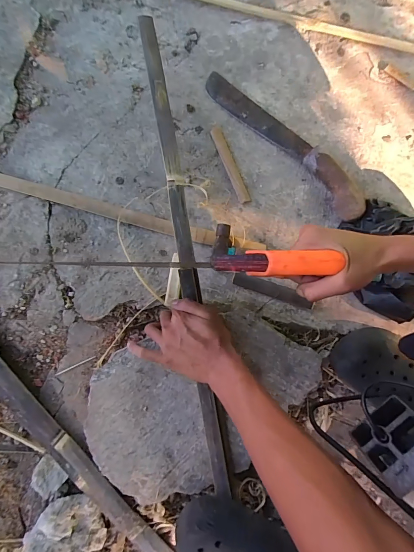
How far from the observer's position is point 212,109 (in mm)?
601

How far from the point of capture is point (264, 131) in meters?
0.587

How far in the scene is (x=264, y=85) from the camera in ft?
2.034

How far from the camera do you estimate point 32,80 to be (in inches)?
24.14

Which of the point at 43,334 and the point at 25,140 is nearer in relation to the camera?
the point at 43,334

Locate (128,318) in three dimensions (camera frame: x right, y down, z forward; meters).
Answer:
(-0.138, 0.074, 0.528)

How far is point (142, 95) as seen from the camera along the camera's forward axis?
613 mm

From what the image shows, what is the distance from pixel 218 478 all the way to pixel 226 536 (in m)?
0.065

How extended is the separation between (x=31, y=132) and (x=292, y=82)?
21.01 inches

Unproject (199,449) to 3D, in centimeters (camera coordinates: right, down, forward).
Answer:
(-1.2, 26.1, 45.7)

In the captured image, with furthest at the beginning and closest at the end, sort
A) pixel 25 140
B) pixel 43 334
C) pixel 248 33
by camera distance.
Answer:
1. pixel 248 33
2. pixel 25 140
3. pixel 43 334

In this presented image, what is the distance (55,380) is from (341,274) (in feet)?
1.555

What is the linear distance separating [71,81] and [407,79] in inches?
27.20

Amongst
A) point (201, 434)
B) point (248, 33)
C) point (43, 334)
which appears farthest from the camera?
point (248, 33)

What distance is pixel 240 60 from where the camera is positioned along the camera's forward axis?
2.065ft

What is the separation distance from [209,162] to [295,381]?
16.42 inches

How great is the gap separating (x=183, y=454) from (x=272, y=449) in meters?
0.229

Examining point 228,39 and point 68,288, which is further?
point 228,39

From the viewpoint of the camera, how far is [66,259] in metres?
0.539

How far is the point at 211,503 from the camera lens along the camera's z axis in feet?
1.367

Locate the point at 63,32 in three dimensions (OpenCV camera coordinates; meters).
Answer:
(-0.303, -0.514, 0.639)

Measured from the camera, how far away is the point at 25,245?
1.806ft
